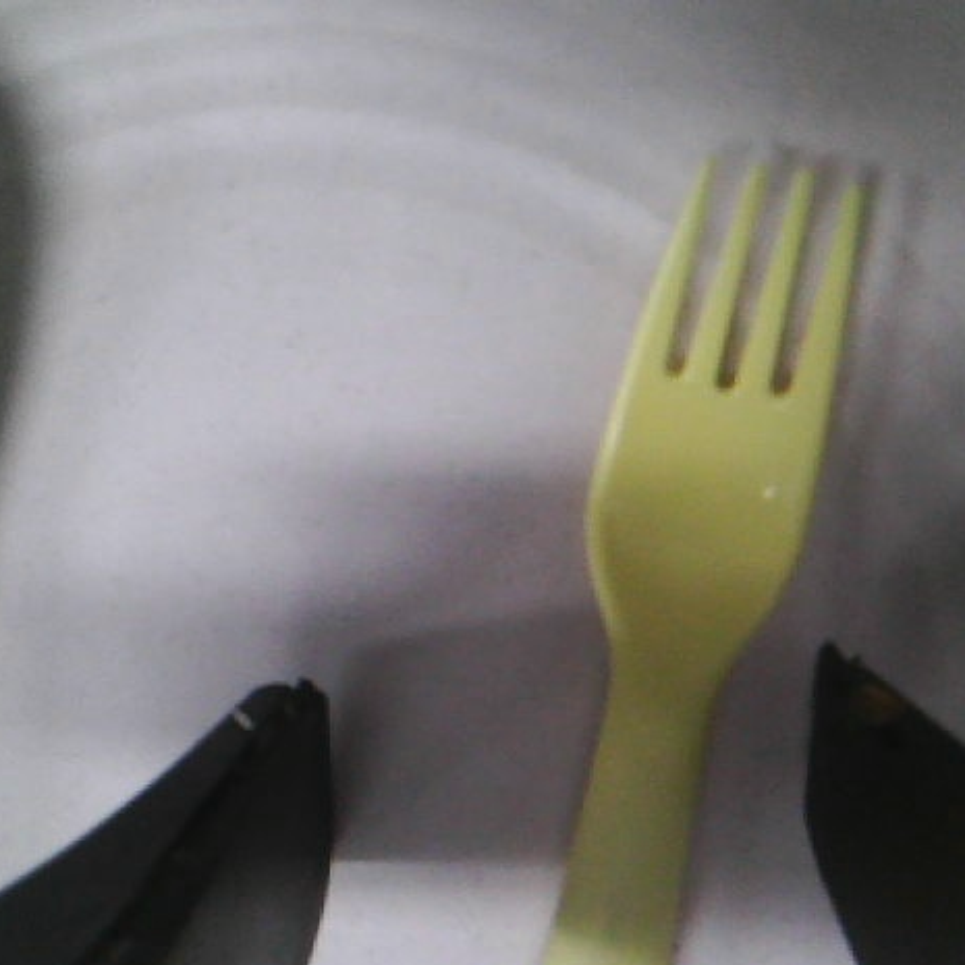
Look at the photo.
<question>What is the Euclidean distance from the gripper fingertips to the fork near column 704, row 478?
[A] 3.5 centimetres
[B] 7.4 centimetres</question>
<answer>A</answer>
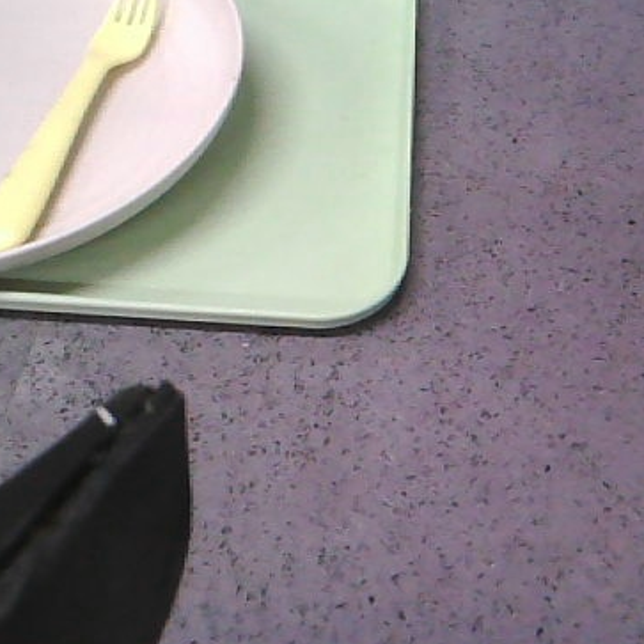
<question>What is the Euclidean distance from the gripper fingertips to the fork near column 7, row 219?
[A] 28.6 centimetres
[B] 52.1 centimetres
[C] 15.7 centimetres</question>
<answer>A</answer>
